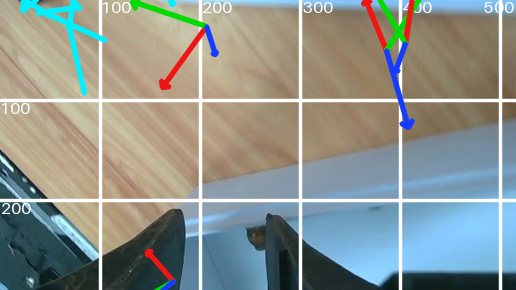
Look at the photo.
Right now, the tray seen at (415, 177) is 7 centimeters from the gripper tips.
